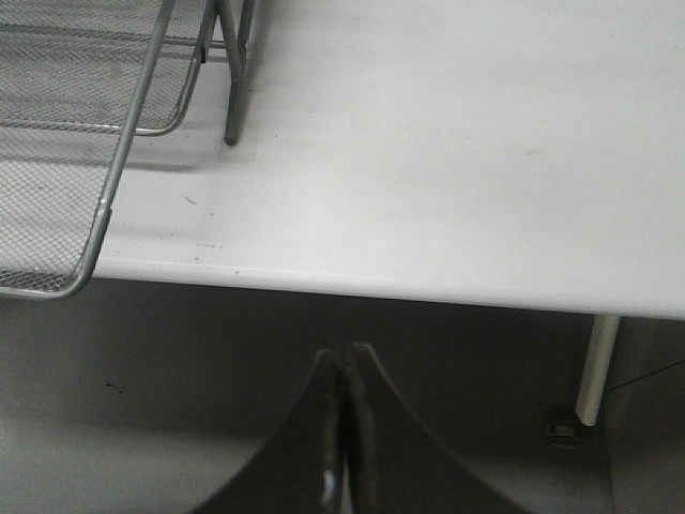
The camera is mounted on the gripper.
1. Camera distance of the point at column 111, row 254?
A: 75.2cm
B: 20.3cm
C: 144.8cm
D: 39.0cm
D
2. Let me know the depth of the point at column 187, row 378.
A: 56.0cm
B: 109.3cm
C: 415.6cm
D: 213.1cm
B
3. From this vantage point, how far off is the point at column 497, row 222?
A: 39.6cm
B: 27.6cm
C: 13.3cm
D: 19.2cm
A
4. Give the depth of the point at column 43, row 323 relative to the camera.
A: 21.2cm
B: 65.4cm
C: 37.2cm
D: 114.9cm
D
5. Tell me the distance from the camera to the point at column 134, row 463.
A: 103.2cm
B: 15.1cm
C: 28.6cm
D: 54.3cm
A
6. Find the depth of the point at column 660, row 122.
A: 21.2cm
B: 43.2cm
B
7. what is distance of the point at column 478, row 431 to the camera
A: 49.0cm
B: 104.3cm
B
